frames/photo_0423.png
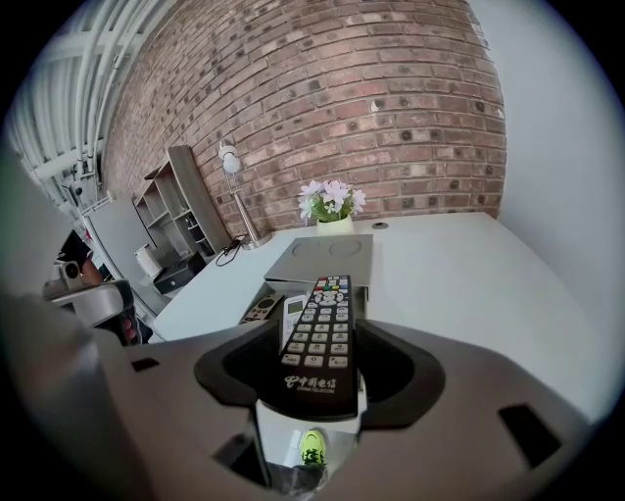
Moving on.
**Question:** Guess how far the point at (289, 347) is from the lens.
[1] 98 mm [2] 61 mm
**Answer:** 1

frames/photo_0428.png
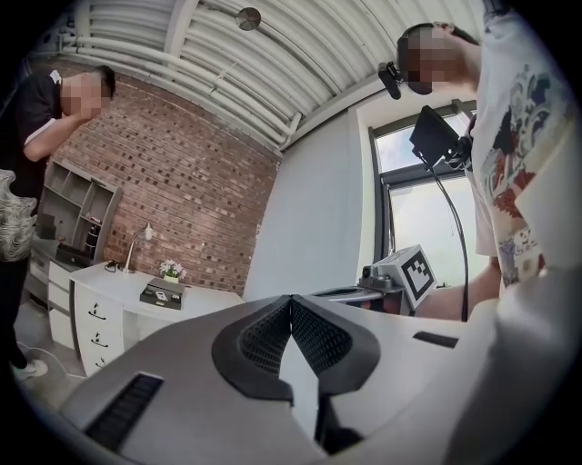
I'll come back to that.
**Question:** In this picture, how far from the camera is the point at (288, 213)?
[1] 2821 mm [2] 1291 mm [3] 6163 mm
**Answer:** 2

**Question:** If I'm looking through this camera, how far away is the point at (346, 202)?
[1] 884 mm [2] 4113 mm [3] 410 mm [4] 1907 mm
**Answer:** 1

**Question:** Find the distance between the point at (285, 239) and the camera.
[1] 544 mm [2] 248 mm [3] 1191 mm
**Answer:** 3

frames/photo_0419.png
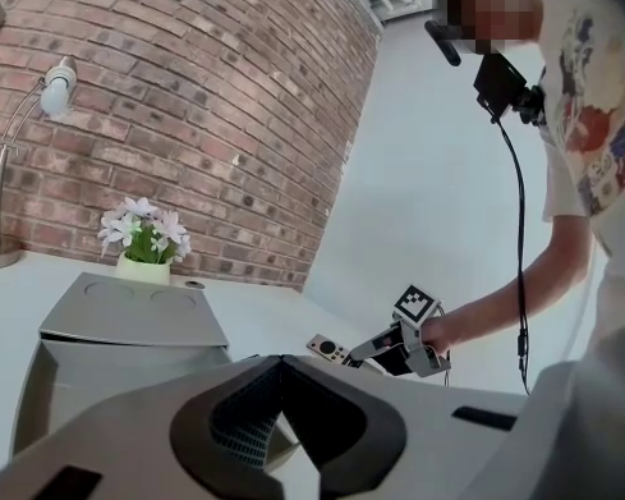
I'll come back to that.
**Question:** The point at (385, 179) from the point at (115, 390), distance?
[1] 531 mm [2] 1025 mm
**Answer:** 2

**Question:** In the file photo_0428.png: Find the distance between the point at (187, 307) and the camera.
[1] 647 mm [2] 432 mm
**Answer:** 1

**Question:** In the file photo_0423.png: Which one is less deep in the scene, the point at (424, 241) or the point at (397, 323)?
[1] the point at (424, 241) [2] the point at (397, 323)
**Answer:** 2

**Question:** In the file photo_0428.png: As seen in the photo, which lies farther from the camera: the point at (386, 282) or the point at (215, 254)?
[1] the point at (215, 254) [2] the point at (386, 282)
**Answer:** 1

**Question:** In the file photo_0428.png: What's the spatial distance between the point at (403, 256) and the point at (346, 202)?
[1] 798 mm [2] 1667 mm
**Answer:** 1

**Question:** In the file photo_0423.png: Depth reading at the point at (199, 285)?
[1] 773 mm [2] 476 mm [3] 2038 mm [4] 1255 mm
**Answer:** 2

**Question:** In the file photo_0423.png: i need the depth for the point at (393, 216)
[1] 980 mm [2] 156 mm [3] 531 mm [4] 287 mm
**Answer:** 3

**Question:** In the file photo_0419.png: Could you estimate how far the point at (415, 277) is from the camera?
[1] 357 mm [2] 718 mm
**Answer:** 2

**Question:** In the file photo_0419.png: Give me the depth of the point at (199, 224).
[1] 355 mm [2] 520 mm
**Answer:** 2

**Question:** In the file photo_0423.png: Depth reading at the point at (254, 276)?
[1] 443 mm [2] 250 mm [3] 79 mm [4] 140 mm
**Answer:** 1

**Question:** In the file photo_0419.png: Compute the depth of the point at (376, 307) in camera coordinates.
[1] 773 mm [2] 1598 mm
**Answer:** 1

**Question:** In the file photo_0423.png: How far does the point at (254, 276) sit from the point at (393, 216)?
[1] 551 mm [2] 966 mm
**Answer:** 1

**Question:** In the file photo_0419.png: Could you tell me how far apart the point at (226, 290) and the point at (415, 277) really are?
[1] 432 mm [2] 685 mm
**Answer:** 2

